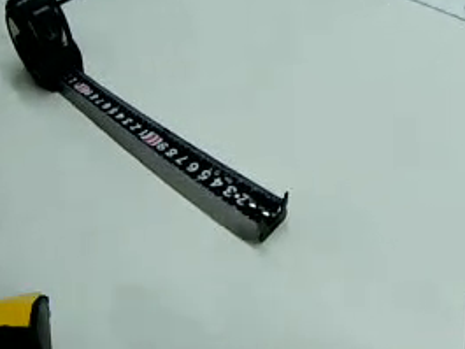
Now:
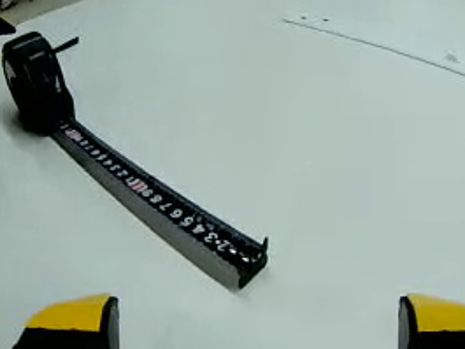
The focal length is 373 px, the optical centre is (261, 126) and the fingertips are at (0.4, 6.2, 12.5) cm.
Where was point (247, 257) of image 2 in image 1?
[267, 211]
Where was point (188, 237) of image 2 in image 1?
[206, 191]
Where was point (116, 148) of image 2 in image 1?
[128, 101]
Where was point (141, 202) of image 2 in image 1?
[155, 156]
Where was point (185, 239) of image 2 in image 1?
[202, 193]
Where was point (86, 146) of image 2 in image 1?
[96, 100]
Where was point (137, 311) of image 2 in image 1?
[154, 267]
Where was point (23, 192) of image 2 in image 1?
[32, 148]
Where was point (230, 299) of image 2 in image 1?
[249, 252]
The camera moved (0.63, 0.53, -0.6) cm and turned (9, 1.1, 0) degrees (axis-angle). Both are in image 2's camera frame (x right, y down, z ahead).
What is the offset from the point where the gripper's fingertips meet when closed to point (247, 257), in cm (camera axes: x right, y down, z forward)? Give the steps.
In image 1: (267, 211)
Lens distortion: too large to triangulate
Depth by eye ≈ 19.4 cm
Right of the camera ≈ -0.7 cm
Down from the camera ≈ 7.1 cm
From the fingertips = (right, down, depth) - fingertips = (-0.7, 7.1, 19.4) - (0.4, 6.2, 12.5) = (-1.1, 0.9, 6.9) cm
Is that point where the fingertips would close? no
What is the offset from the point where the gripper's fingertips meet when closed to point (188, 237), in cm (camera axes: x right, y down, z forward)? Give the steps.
In image 1: (206, 191)
Lens distortion: too large to triangulate
Depth by eye ≈ 20.6 cm
Right of the camera ≈ -4.2 cm
Down from the camera ≈ 6.4 cm
From the fingertips = (right, down, depth) - fingertips = (-4.2, 6.4, 20.6) - (0.4, 6.2, 12.5) = (-4.6, 0.2, 8.1) cm
Is that point where the fingertips would close? no
